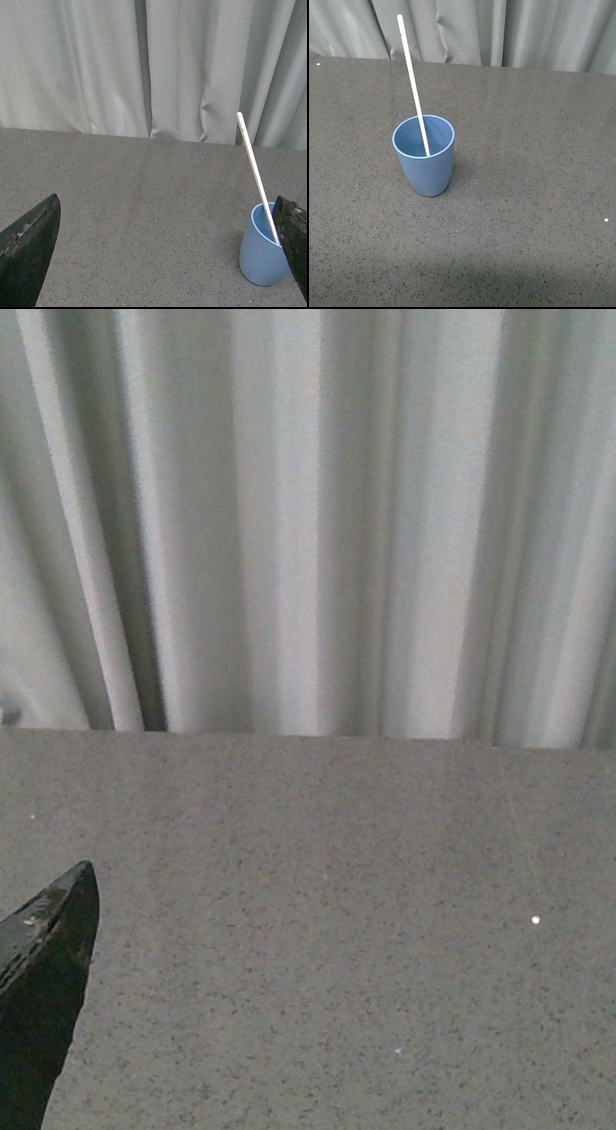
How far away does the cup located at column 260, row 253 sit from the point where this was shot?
Looking through the camera, the cup located at column 260, row 253 is about 328 mm away.

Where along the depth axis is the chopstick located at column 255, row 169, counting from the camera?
The chopstick located at column 255, row 169 has a depth from the camera of 327 mm.

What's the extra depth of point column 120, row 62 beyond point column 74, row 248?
The front-to-back separation from point column 74, row 248 back to point column 120, row 62 is 194 mm.

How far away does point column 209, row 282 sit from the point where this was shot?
From where the picture was taken, point column 209, row 282 is about 368 mm away.

